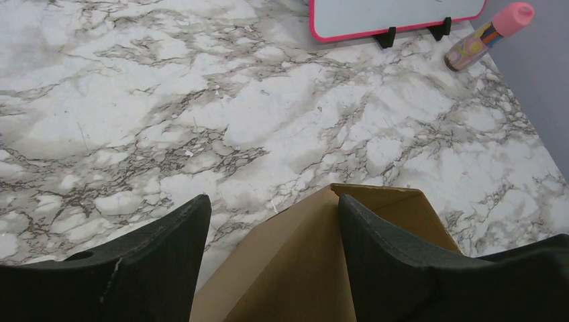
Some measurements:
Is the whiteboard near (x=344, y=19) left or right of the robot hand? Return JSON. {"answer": "right"}
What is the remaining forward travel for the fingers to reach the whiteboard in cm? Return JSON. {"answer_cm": 34.9}
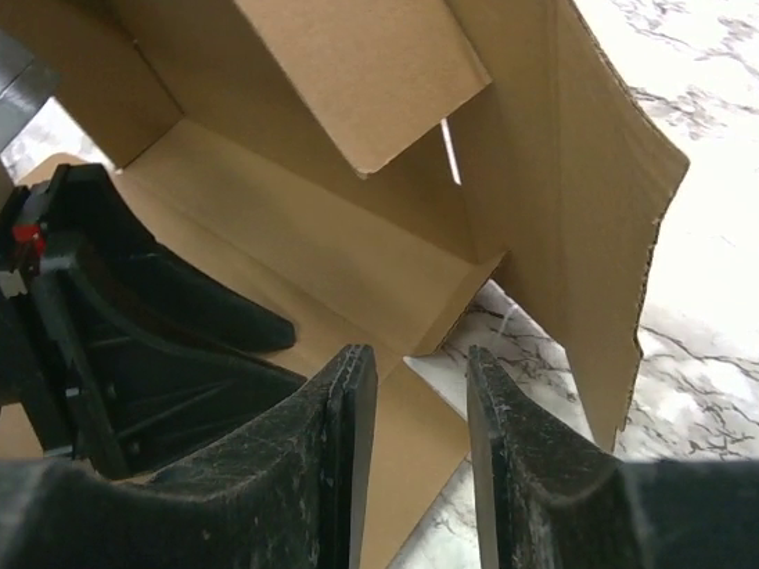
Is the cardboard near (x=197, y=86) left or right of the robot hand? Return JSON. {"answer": "left"}
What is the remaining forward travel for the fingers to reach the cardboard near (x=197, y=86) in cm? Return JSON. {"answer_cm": 23.9}
